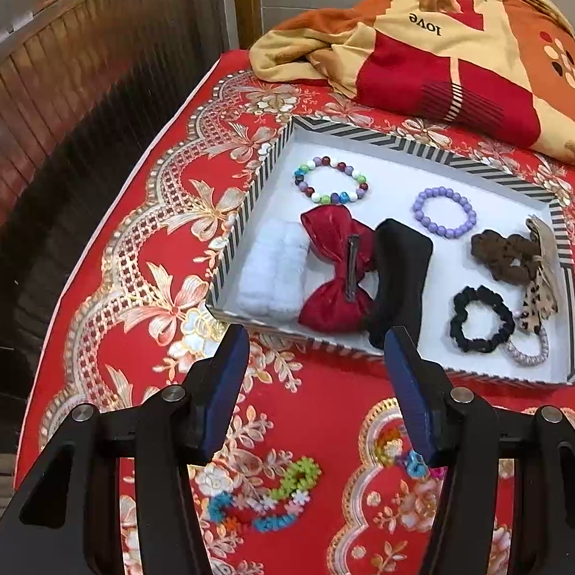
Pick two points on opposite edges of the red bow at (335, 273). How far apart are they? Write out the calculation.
Real span ≈ 10.6 cm
Opposite edges: (334, 332), (337, 205)
Span in pixels = √((337 - 334)² + (332 - 205)²) = 127 px
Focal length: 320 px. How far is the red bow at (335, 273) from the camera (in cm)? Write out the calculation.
Distance = focal length · real span / span in pixels = 320 · 10.6 / 127 = 26.7 cm
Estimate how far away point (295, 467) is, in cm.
19.2
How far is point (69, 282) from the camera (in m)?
0.258
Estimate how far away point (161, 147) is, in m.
0.348
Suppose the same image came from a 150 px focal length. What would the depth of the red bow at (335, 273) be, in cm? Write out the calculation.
Distance = focal length · real span / span in pixels = 150 · 10.6 / 127 = 12.5 cm
